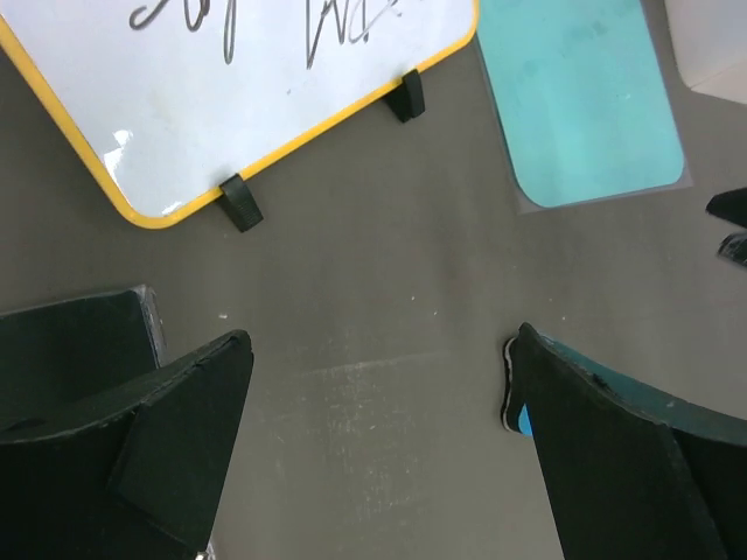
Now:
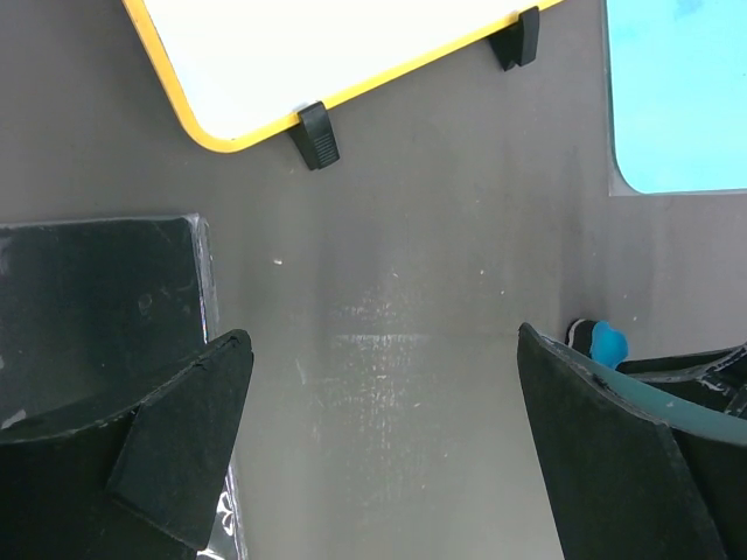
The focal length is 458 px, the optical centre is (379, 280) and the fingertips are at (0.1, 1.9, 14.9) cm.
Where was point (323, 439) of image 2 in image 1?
[287, 471]
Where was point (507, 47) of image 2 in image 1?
[399, 104]
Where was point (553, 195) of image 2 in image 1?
[467, 221]
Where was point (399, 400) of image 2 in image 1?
[355, 425]
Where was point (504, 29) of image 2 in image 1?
[394, 90]
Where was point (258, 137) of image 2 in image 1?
[188, 211]
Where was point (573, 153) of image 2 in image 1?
[478, 183]
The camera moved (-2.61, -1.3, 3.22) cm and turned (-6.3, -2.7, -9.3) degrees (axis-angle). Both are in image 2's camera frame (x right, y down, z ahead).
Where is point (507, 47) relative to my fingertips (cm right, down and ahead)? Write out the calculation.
Same point in image 1: (399, 104)
Lens distortion: small
Without the rotation = (399, 104) rotated by (6.3, 2.7, 9.3) degrees = (456, 50)
Disparity in x = 456 - 507 = -51 px
Pixels from centre = 456 - 379 = 77 px
Depth = (focal length · move right - pixels from centre · move ahead) / disparity = (458 · (-2.61) - 77 · 3.22) / (-51) = (-1195.38 - 247.94) / (-51) = -1443.32 / (-51) = 28.3 cm
Right of the camera ≈ 8.0 cm
Down from the camera ≈ -14.6 cm
Offset = (right, down, depth) - fingertips = (8.0, -14.6, 28.3) - (0.1, 1.9, 14.9) = (7.9, -16.5, 13.4) cm
If I closed now, would that point be between the fingertips? no
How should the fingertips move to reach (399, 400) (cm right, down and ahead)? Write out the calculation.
Same point in image 1: (355, 425)
Lens distortion: small
Without the rotation = (355, 425) rotated by (6.3, 2.7, 9.3) degrees = (358, 367)
Disparity in x = 358 - 399 = -41 px
Pixels from centre = 358 - 379 = -21 px
Depth = (focal length · move right - pixels from centre · move ahead) / disparity = (458 · (-2.61) - (-21) · 3.22) / (-41) = (-1195.38 - (-67.62)) / (-41) = -1127.76 / (-41) = 27.5 cm
Right of the camera = (x - centre x) · depth / focal length = (399 - 379) · 27.5 / 458 = 1.2 cm
Down from the camera = (y - centre y) · depth / focal length = (400 - 280) · 27.5 / 458 = 7.2 cm
Offset = (right, down, depth) - fingertips = (1.2, 7.2, 27.5) - (0.1, 1.9, 14.9) = (1.1, 5.3, 12.6) cm
If I closed now, would that point be between the fingertips? no
